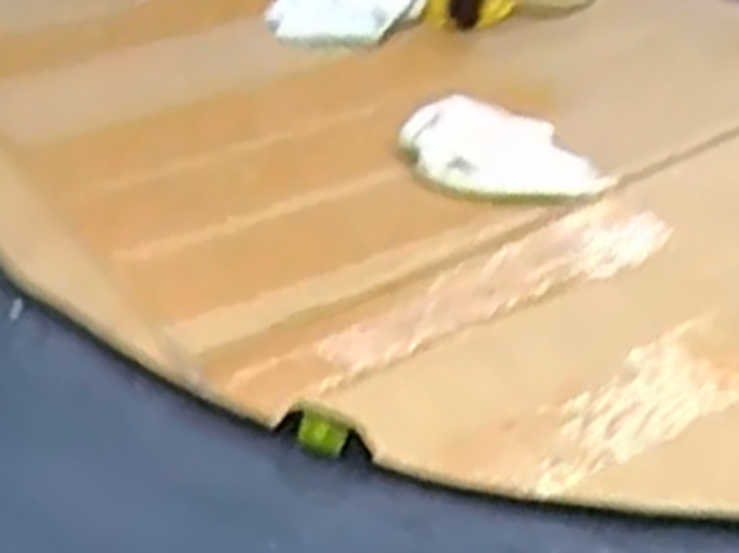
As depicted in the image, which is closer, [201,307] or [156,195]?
[201,307]

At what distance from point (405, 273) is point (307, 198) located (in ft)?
0.27

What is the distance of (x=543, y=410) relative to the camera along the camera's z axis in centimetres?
74.2

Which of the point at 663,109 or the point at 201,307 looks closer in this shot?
the point at 201,307

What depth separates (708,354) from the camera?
777 mm

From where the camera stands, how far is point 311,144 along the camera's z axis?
0.91 meters

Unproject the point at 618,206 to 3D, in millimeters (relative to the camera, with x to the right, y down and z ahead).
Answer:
(140, -39, 878)

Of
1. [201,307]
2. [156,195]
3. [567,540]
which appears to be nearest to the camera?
[567,540]

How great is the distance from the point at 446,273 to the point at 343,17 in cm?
26.0

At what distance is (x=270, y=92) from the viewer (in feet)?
3.14

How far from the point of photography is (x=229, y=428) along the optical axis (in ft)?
2.35

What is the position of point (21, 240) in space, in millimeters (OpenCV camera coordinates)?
(-193, -21, 813)

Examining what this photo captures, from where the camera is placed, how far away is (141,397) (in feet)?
2.38

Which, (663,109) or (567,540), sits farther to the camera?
(663,109)

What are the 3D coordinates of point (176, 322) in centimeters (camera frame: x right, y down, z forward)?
(-10.1, 2.4, 77.4)

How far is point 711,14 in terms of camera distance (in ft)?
3.46

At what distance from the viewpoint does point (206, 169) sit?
88.9 centimetres

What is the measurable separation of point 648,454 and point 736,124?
0.956ft

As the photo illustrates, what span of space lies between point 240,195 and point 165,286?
9.3 centimetres

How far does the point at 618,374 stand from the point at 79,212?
31.5 cm

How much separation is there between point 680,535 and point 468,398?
119 mm

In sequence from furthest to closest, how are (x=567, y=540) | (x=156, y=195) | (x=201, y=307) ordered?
1. (x=156, y=195)
2. (x=201, y=307)
3. (x=567, y=540)

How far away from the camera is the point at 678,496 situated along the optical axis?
27.95 inches
